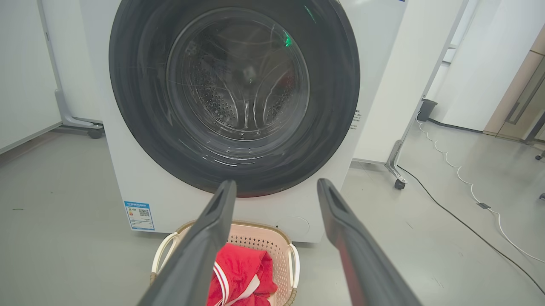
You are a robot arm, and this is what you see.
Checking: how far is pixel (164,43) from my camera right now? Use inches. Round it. I'd estimate 14 inches.
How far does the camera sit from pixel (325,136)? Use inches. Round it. About 17 inches.
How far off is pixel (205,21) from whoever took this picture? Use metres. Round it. Pixel (205,21) sits about 0.37 metres away.
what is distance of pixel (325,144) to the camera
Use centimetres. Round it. Around 43 centimetres.
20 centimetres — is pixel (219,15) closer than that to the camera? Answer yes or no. No.
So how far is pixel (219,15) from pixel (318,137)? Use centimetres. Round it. Approximately 29 centimetres.
